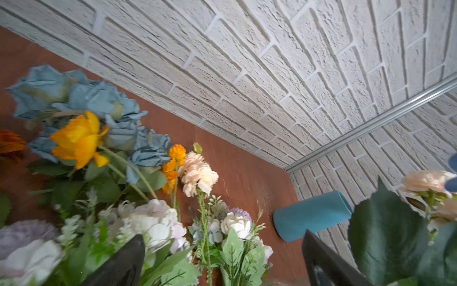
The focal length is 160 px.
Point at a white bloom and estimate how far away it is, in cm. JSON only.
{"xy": [235, 222], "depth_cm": 29.3}
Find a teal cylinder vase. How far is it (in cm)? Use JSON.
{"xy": [321, 211], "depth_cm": 45.0}
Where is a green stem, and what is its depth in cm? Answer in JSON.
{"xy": [107, 150], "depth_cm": 21.0}
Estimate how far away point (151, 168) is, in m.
0.27
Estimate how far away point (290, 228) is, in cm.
49.9
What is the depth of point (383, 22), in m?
0.39
